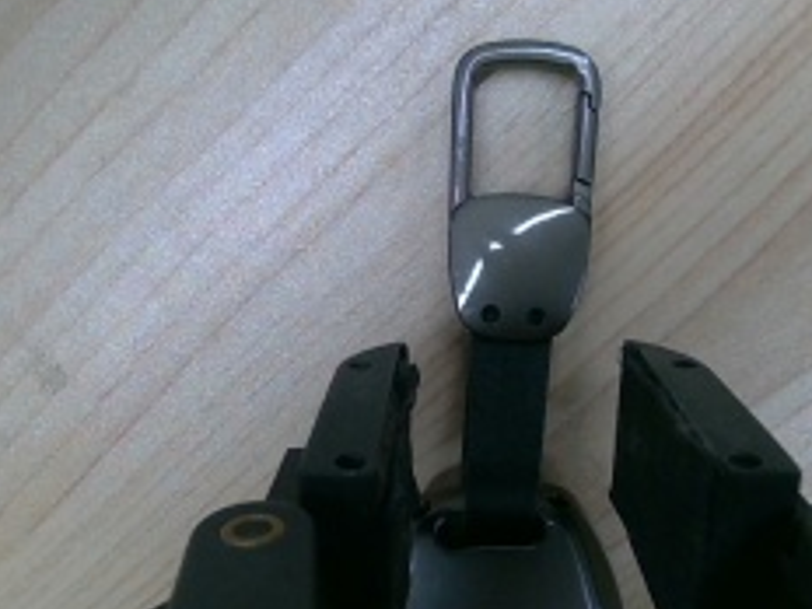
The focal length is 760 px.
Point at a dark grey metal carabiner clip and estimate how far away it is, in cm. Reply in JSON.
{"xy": [516, 232], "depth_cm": 11.1}
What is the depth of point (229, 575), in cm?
6.5
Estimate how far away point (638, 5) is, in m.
0.111
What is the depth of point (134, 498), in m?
0.132
